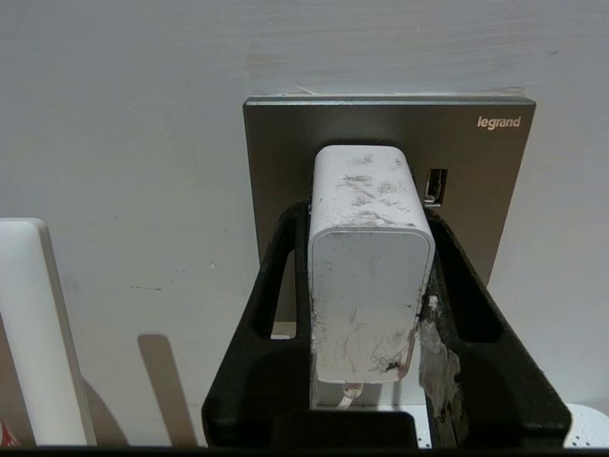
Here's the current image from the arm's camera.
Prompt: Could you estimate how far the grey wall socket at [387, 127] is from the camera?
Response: Close to 4.7in.

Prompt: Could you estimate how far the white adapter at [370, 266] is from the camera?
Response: Close to 3.9in.

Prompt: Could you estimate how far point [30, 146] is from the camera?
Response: Close to 5.5in.

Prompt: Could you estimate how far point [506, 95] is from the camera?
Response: Close to 4.8in.

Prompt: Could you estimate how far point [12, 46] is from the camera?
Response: Close to 4.9in.

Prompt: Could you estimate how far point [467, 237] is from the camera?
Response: Close to 5.5in.

